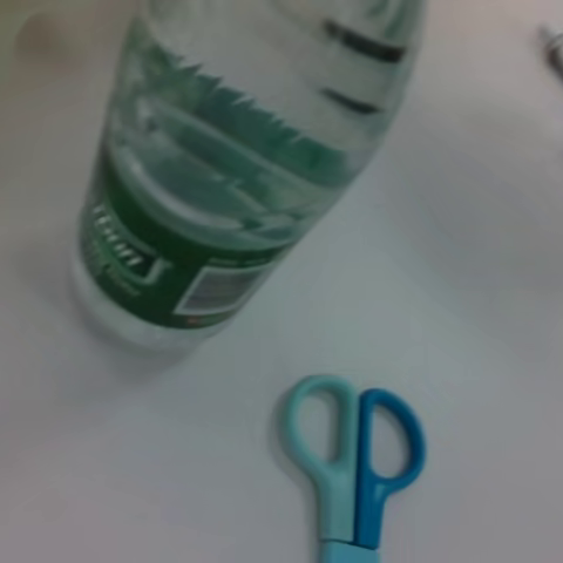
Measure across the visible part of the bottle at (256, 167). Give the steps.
True size ~ 6.0 cm
Opposite edges: (102, 129), (346, 190)
Size in pixels = sqrt((346 - 102)**2 + (190 - 129)**2) = 252 px
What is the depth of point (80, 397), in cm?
22.5
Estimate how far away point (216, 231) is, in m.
0.16
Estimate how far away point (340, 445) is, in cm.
24.5
